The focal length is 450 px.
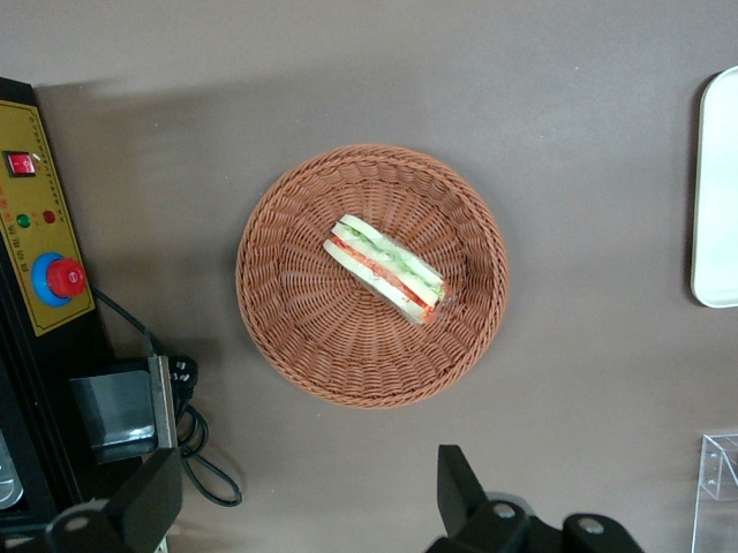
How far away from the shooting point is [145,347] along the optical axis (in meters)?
0.566

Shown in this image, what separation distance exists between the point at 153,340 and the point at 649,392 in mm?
632

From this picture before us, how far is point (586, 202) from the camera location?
0.510 metres

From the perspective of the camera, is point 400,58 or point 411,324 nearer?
point 400,58

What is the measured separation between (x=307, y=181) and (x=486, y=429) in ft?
1.269

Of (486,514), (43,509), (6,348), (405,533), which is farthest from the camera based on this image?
(405,533)

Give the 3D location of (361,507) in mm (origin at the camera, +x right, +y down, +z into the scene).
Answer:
(-15, 313, 619)

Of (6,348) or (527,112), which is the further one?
(527,112)

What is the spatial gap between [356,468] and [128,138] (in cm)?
49.7

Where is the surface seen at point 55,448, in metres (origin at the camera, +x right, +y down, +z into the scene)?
(-0.326, 0.172, 0.458)

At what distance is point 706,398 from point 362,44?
601 millimetres

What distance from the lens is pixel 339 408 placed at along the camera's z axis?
22.87 inches

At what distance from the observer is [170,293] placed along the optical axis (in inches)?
21.56

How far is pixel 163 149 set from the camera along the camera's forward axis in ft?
1.658

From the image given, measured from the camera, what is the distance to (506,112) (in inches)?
19.23

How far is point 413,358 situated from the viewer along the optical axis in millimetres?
541

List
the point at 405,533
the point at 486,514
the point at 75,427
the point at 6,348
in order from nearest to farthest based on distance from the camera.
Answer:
the point at 486,514 < the point at 6,348 < the point at 75,427 < the point at 405,533

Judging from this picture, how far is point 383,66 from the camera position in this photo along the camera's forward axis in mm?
479

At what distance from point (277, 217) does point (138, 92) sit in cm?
20.8

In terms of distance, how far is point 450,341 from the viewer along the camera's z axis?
524 mm

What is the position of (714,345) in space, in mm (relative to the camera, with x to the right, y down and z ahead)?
(423, 78, 550)

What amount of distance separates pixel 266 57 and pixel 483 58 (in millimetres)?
233

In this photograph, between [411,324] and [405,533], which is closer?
[411,324]
